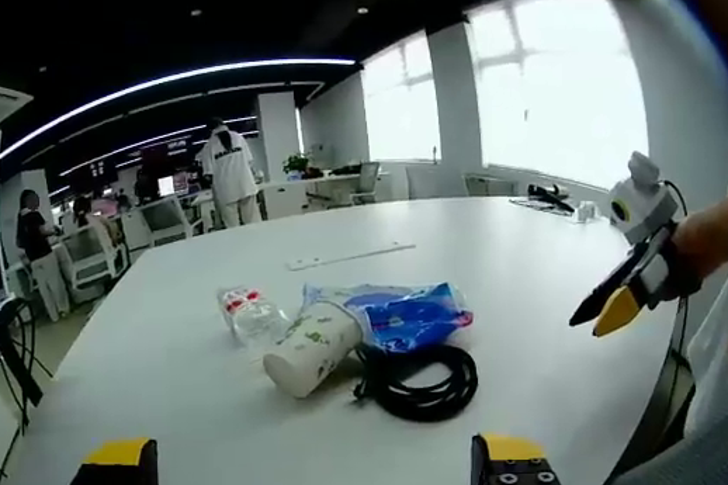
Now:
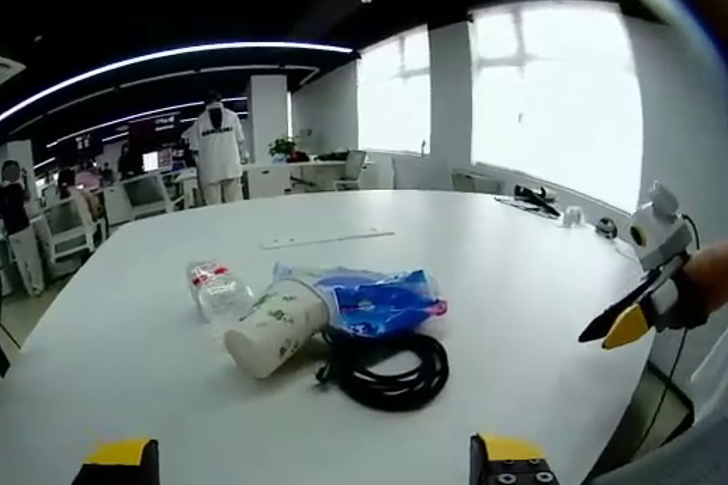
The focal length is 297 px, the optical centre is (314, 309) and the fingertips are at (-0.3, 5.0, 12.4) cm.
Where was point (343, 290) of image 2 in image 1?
[373, 308]
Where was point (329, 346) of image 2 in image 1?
[364, 363]
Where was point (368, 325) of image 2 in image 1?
[400, 340]
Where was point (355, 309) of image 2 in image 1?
[386, 326]
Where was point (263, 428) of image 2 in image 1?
[304, 445]
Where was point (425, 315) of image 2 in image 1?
[452, 327]
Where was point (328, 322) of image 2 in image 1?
[361, 340]
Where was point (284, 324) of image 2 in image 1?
[321, 345]
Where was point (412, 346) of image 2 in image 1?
[442, 358]
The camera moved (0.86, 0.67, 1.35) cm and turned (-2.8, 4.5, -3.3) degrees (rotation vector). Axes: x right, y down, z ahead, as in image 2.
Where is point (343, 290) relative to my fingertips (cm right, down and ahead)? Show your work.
Match in image 1: (373, 308)
Lens distortion: small
Corrected for the turn = (373, 308) rotated by (2.8, -4.5, 3.3) degrees = (350, 296)
Shift in x = 350 - 343 = 7 px, too small to triangulate
Depth ≈ 29.9 cm
Right of the camera = (x - centre x) * depth / focal length = (343 - 314) * 29.9 / 297 = 2.9 cm
Down from the camera = (y - centre y) * depth / focal length = (290 - 309) * 29.9 / 297 = -1.9 cm
From the fingertips = (right, down, depth) - fingertips = (2.9, -1.9, 29.9) - (-0.3, 5.0, 12.4) = (3.2, -6.9, 17.5) cm
Between the fingers? no
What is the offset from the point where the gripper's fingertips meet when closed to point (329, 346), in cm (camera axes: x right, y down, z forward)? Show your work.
Match in image 1: (364, 363)
Lens distortion: small
Corrected for the turn = (364, 363) rotated by (2.8, -4.5, 3.3) degrees = (337, 350)
Shift in x = 337 - 329 = 8 px, too small to triangulate
Depth ≈ 27.9 cm
Right of the camera = (x - centre x) * depth / focal length = (329 - 314) * 27.9 / 297 = 1.4 cm
Down from the camera = (y - centre y) * depth / focal length = (346 - 309) * 27.9 / 297 = 3.5 cm
From the fingertips = (right, down, depth) - fingertips = (1.4, 3.5, 27.9) - (-0.3, 5.0, 12.4) = (1.7, -1.5, 15.5) cm
Between the fingers? no
